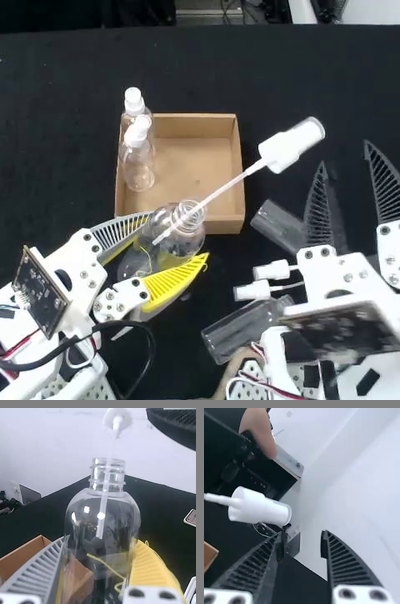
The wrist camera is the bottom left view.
(1) As seen in the photo, which lies farther from the camera: the surface at <155, 518> or the surface at <23, 453>?
(A) the surface at <23, 453>
(B) the surface at <155, 518>
Solution: (A)
(2) As seen in the photo, which lies farther from the camera: the surface at <119, 456> or the surface at <40, 467>?
(A) the surface at <119, 456>
(B) the surface at <40, 467>
Solution: (B)
(3) As seen in the photo, which lies farther from the camera: the surface at <25, 475> or the surface at <41, 441>?
(A) the surface at <41, 441>
(B) the surface at <25, 475>
Solution: (B)
